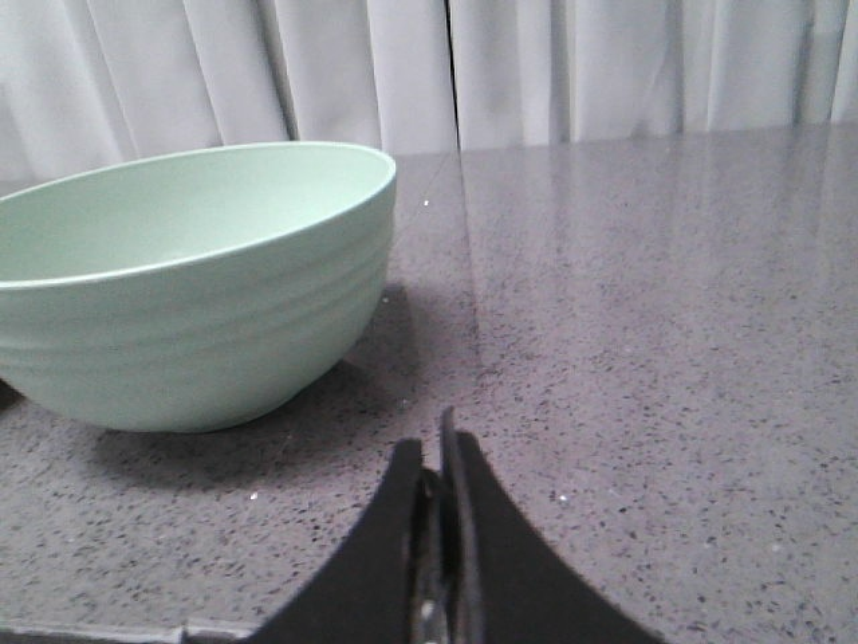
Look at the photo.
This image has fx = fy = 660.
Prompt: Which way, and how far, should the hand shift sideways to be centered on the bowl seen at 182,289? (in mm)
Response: left by 81

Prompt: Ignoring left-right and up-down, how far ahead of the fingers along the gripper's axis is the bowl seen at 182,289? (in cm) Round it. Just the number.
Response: 10

